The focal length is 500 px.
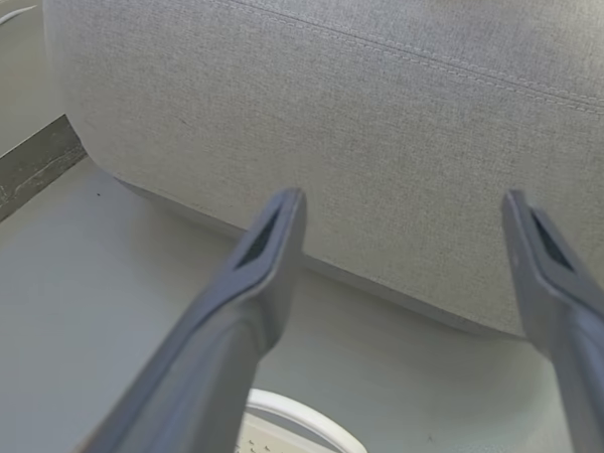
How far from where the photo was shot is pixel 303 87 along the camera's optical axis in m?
0.325

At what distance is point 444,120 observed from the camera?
0.966 feet

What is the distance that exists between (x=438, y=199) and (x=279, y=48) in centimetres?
14.7

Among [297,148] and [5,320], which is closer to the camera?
[297,148]

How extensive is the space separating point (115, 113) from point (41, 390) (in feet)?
0.840

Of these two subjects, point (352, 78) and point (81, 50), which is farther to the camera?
point (81, 50)

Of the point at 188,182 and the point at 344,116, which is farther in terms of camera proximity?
the point at 188,182

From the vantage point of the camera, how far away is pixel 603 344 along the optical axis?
65mm

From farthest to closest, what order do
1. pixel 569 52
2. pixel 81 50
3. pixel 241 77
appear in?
pixel 81 50 → pixel 241 77 → pixel 569 52

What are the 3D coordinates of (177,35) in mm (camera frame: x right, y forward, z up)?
(-87, 353, 135)

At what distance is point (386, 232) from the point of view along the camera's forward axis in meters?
0.366

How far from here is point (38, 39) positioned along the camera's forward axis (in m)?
0.734

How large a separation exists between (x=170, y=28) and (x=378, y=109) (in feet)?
0.529

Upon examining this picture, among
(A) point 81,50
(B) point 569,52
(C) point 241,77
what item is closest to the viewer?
(B) point 569,52

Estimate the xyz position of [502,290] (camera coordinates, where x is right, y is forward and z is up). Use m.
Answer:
(0.150, 0.355, -0.049)

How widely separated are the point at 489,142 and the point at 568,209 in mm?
68

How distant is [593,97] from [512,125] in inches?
2.01

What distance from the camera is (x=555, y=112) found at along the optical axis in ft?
0.889

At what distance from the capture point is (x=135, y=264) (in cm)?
57.0

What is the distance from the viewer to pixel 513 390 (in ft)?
1.545

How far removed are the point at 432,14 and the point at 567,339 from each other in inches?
10.90

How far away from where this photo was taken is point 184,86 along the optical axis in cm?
37.0

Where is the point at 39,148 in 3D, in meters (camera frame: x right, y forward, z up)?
(-0.301, 0.615, 0.092)
